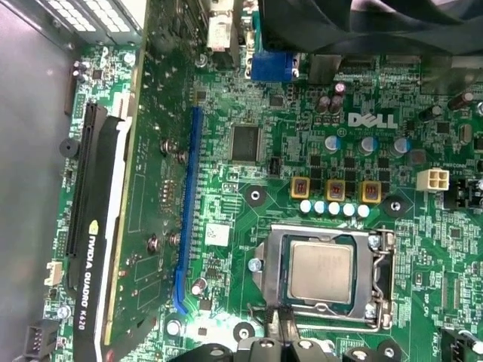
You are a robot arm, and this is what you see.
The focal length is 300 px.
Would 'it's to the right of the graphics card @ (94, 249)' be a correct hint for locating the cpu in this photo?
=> yes
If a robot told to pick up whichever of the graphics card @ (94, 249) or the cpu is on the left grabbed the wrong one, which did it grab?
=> the cpu
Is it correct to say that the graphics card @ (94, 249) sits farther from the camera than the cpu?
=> no
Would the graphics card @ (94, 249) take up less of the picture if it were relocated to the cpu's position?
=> yes
